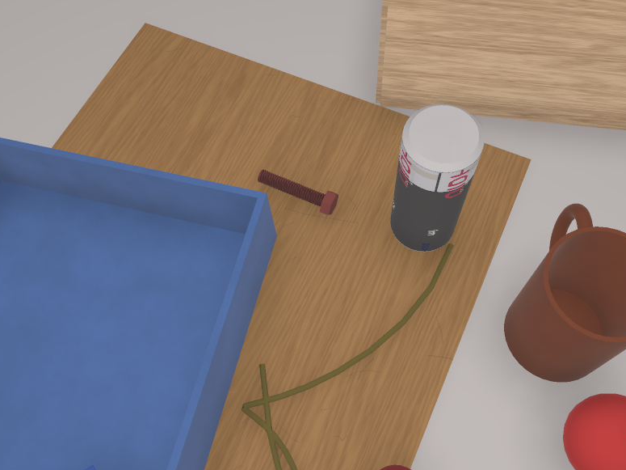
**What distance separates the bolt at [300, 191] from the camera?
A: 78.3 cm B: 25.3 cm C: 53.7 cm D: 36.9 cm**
C

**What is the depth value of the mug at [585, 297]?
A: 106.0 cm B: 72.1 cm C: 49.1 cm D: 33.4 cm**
C

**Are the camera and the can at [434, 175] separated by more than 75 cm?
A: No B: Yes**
A

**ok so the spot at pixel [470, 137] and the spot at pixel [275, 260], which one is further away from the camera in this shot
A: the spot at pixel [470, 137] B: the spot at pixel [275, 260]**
B

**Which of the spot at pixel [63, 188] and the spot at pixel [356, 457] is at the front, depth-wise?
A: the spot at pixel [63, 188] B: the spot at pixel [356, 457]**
B

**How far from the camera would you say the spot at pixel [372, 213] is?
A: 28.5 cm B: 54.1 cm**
B

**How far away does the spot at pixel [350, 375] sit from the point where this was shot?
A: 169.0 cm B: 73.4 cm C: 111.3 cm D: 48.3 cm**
D

